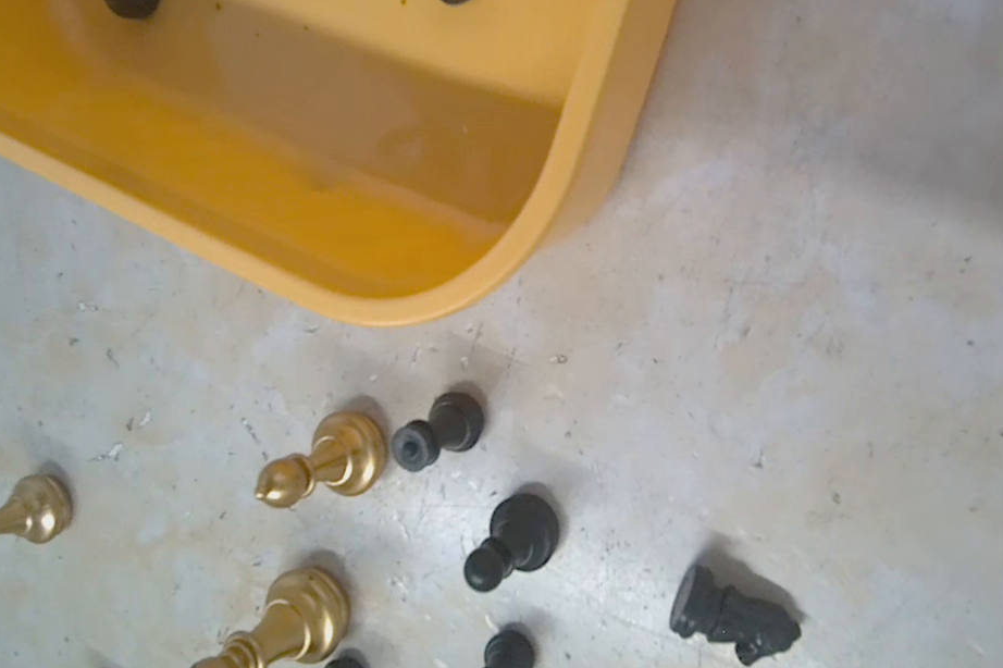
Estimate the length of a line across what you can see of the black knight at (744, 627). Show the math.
Real size ≈ 3.2 cm
Endpoints: (676, 593), (788, 649)
Size in pixels = √((788 − 676)² + (649 − 593)²) = 125 px
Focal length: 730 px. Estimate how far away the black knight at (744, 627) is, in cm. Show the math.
Depth = focal length × real size / size in pixels = 730 × 3.2 / 125 = 18.7 cm
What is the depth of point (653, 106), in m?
0.193
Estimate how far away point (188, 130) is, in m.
0.226
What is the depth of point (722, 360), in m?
0.193
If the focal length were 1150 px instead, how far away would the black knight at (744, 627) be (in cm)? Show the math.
Depth = focal length × real size / size in pixels = 1150 × 3.2 / 125 = 29.4 cm
